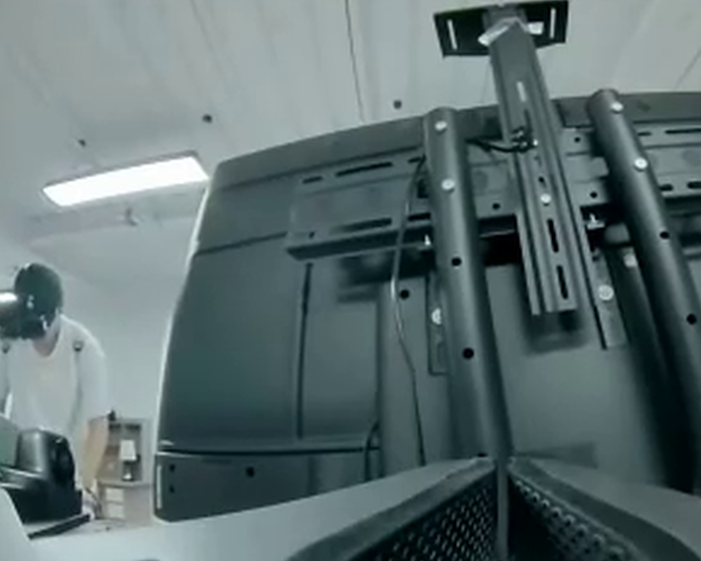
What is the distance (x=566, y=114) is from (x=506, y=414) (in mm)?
539

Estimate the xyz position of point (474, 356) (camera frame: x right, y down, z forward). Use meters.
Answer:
(0.105, 0.068, 0.306)

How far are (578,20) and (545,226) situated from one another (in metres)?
1.832

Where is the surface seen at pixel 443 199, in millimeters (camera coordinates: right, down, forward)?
(95, -87, 382)

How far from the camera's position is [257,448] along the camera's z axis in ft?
1.609

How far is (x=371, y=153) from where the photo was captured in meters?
0.656

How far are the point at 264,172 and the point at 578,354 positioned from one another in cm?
65.6

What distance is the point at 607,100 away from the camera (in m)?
0.346

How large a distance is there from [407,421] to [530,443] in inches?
5.49

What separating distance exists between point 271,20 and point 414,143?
5.175ft

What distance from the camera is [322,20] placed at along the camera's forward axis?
5.499 feet

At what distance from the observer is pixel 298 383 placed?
51.6cm

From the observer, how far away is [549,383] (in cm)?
34.8

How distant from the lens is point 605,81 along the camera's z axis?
1.645 meters

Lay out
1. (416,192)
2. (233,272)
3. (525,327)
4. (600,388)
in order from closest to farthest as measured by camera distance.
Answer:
(600,388) → (525,327) → (416,192) → (233,272)

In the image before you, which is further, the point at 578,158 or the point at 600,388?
the point at 578,158

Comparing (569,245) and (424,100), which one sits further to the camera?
(424,100)

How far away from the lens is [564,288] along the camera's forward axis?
33.7cm

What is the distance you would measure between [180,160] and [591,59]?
7.698ft

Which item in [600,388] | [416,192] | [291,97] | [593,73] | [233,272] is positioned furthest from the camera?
[291,97]

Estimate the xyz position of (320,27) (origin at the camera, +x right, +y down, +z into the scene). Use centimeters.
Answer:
(-23.4, -123.9, 171.6)

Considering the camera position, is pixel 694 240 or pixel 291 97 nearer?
pixel 694 240

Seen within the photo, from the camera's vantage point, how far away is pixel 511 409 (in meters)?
0.356
